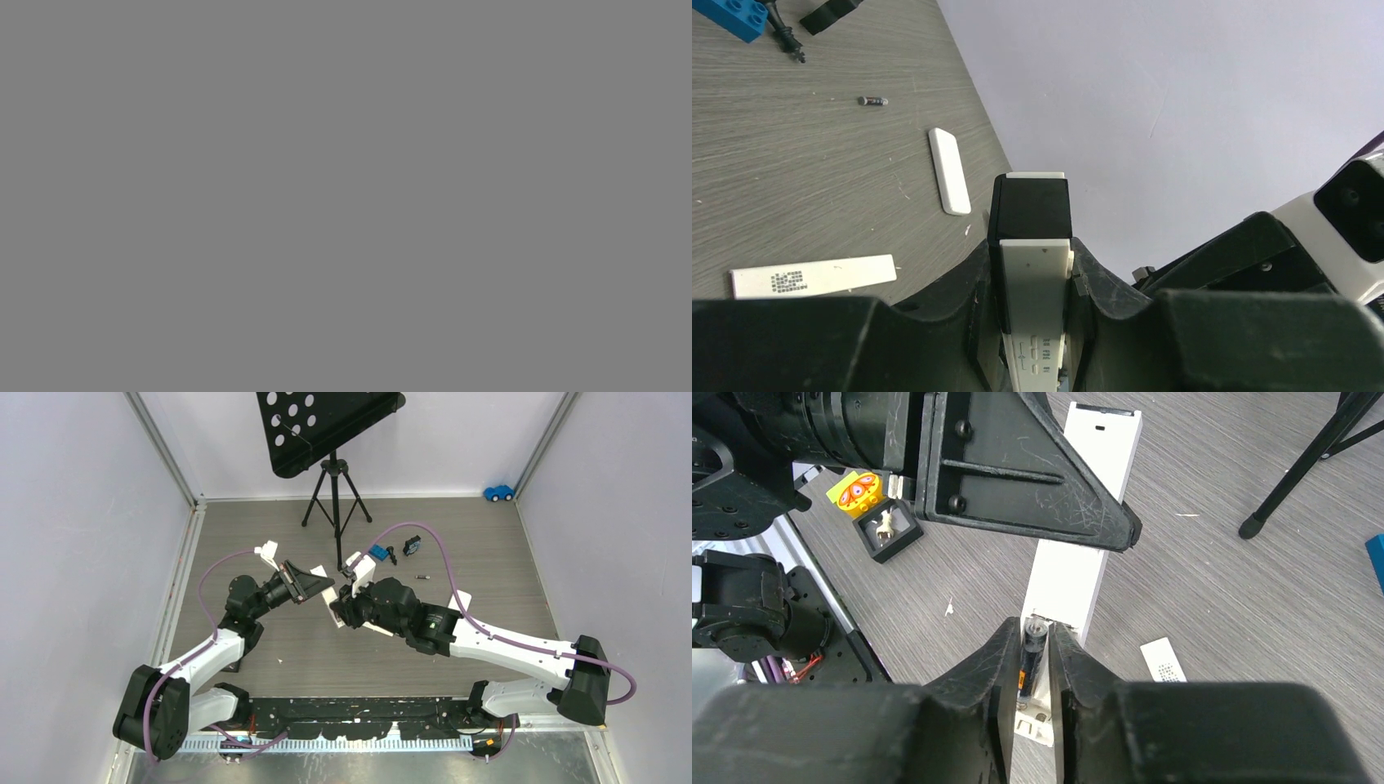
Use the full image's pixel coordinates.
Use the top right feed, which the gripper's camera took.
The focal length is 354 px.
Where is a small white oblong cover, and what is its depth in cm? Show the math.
Position in the image: (949, 170)
Opposite edges: (939, 128), (958, 215)
Apparent size = √((958 − 939)² + (215 − 128)²) = 89 px
Physical size ≈ 13.8 cm
Distance = focal length × physical size / apparent size = 354 × 13.8 / 89 = 54.9 cm
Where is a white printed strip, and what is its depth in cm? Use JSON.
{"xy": [815, 277], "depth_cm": 29.9}
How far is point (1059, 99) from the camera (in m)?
0.76
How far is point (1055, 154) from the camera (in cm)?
79.9
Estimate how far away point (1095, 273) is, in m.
0.10
